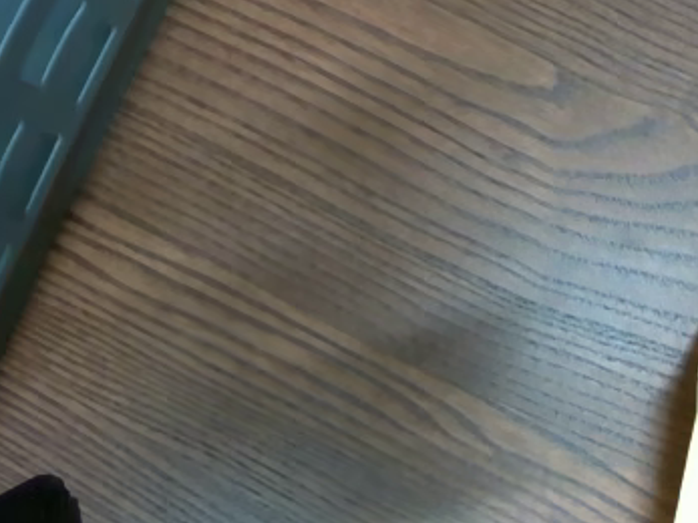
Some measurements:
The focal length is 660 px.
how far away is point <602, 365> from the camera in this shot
23.0 cm.
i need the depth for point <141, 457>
25.0 cm.
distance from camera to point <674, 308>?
22.7 cm.
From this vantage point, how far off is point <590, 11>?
23.4 cm.
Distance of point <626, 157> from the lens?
23.1 cm.
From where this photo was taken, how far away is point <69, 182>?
23.9 cm.
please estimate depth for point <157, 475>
24.9 cm.
